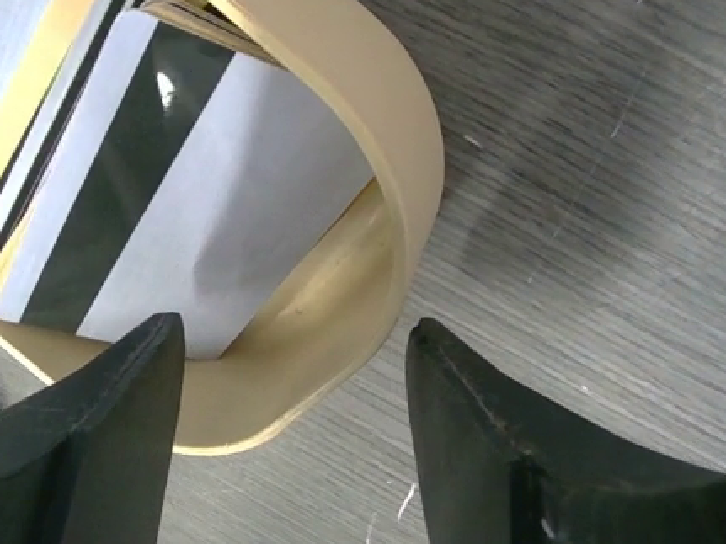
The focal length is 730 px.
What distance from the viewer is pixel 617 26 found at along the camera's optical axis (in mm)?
130

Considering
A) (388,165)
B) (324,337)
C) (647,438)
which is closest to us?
(388,165)

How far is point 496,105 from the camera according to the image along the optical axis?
143mm

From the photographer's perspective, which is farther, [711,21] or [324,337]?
[324,337]

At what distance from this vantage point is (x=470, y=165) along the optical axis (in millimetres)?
152

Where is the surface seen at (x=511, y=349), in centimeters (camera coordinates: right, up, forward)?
(3.4, -1.8, 17.2)

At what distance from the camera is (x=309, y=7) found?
0.371 feet

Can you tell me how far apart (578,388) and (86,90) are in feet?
0.408

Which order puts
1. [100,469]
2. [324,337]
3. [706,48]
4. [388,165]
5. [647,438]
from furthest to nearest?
[647,438] > [324,337] > [706,48] > [388,165] > [100,469]

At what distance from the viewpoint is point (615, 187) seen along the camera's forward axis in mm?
146

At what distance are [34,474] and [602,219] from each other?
11.8cm

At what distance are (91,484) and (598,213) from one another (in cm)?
10.9

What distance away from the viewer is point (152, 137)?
0.129 meters

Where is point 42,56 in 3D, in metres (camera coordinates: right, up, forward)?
(-0.057, 0.039, 0.124)

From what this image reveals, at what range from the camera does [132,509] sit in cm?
10.1

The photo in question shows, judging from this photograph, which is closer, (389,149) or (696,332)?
(389,149)

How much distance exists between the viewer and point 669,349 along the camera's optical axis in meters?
0.161

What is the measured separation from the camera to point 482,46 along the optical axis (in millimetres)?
138

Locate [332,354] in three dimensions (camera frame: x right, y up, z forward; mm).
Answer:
(-6, -16, 143)

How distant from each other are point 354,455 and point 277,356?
59 mm

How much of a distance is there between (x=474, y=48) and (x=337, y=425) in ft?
0.358

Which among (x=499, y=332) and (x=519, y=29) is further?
(x=499, y=332)

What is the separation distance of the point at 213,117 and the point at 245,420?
6.4 centimetres
